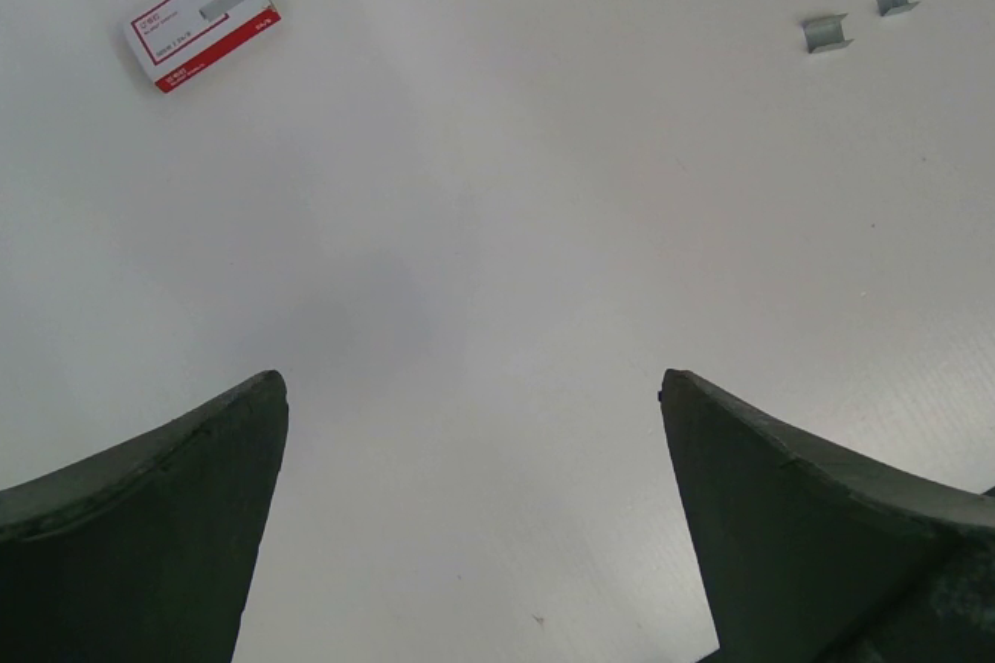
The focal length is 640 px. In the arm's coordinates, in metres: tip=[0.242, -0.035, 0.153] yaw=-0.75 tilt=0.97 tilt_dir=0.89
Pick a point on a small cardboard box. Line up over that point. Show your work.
Small cardboard box: at (211, 12)
Going straight down, the gripper lands at: (510, 374)
Gap right in the picture: about -0.138 m
Gap up in the picture: about 0.173 m
Picture right, in the arm's axes = (cos(yaw), sin(yaw)) = (cos(-0.75), sin(-0.75)) = (0.732, -0.682)
Picture up, in the arm's axes = (-sin(yaw), cos(yaw)) = (0.682, 0.732)
Move = gap right * picture right + gap up * picture up = -0.138 * (0.732, -0.682) + 0.173 * (0.682, 0.732) = (0.017, 0.221) m
Goal = tip + move = (0.242, -0.035) + (0.017, 0.221) = (0.259, 0.186) m
Distance to move = sqrt(0.017^2 + 0.221^2) = 0.222 m
Lined up before moving (within 0.02 m)? 0.222 >= 0.02, so no
